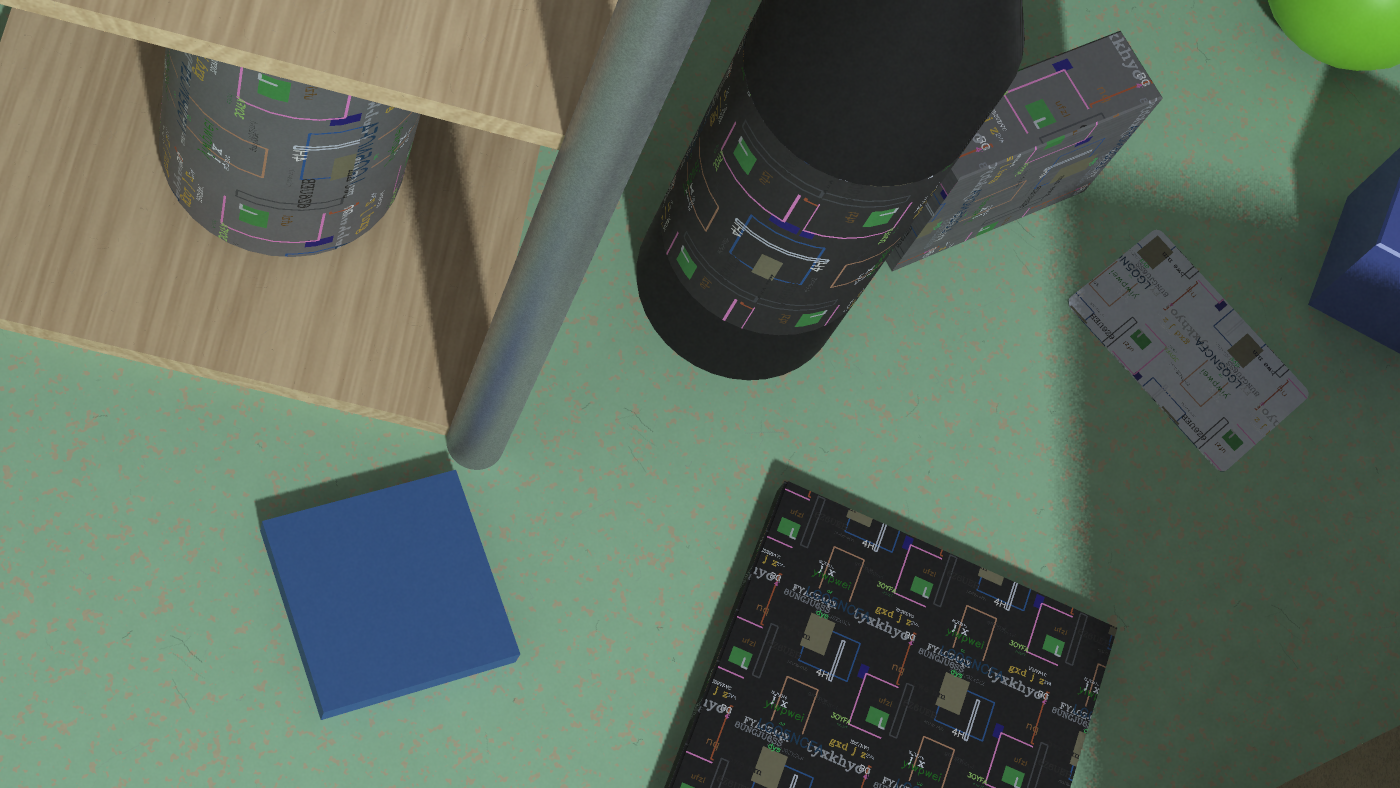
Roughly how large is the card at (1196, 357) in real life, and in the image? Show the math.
Real size ≈ 8.5 cm
Edge pixels: (1112, 264), (1266, 434)
Size in pixels = sqrt((1266 - 1112)^2 + (434 - 264)^2) = 229 px
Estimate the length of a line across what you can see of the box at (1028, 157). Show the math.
Real size ≈ 9.7 cm
Edge pixels: (955, 244), (1126, 41)
Size in pixels = sqrt((1126 - 955)^2 + (244 - 41)^2) = 265 px
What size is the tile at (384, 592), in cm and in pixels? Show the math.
Real size ≈ 6.8 cm
Edge pixels: (289, 621), (487, 561)
Size in pixels = sqrt((487 - 289)^2 + (621 - 561)^2) = 207 px
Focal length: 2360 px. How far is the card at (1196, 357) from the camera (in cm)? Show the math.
Distance from the camera = focal length * real size / size in pixels = 2360 * 8.5 / 229 = 87.6 cm
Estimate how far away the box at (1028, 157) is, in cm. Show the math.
Distance from the camera = focal length * real size / size in pixels = 2360 * 9.7 / 265 = 86.4 cm
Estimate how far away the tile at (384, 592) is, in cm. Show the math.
Distance from the camera = focal length * real size / size in pixels = 2360 * 6.8 / 207 = 77.5 cm
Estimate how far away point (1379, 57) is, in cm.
91.9
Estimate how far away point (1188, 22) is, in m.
0.948
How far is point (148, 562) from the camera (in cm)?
76.1
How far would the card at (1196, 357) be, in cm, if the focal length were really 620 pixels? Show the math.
Distance from the camera = focal length * real size / size in pixels = 620 * 8.5 / 229 = 23.0 cm
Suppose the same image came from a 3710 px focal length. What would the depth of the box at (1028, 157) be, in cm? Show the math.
Distance from the camera = focal length * real size / size in pixels = 3710 * 9.7 / 265 = 135.8 cm
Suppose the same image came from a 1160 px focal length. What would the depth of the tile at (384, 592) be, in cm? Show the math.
Distance from the camera = focal length * real size / size in pixels = 1160 * 6.8 / 207 = 38.1 cm
